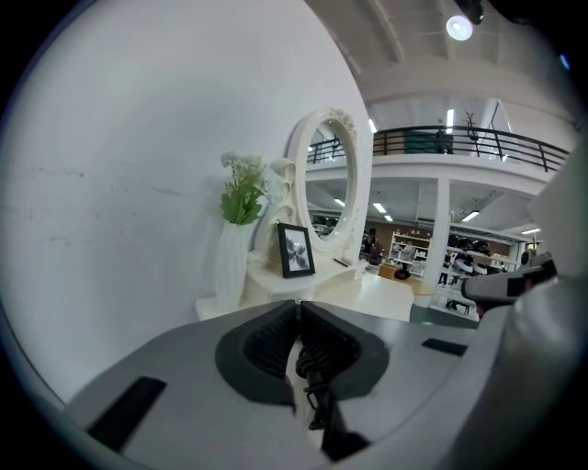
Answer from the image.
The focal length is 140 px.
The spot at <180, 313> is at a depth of 10.6 inches.
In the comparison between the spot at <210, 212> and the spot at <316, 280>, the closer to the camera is the spot at <210, 212>.
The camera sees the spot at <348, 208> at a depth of 30.6 inches.
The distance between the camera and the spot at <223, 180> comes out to 12.2 inches.
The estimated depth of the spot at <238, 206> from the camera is 10.6 inches.
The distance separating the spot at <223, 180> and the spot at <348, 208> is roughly 26.7 inches.
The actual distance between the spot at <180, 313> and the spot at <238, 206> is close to 12.6 inches.
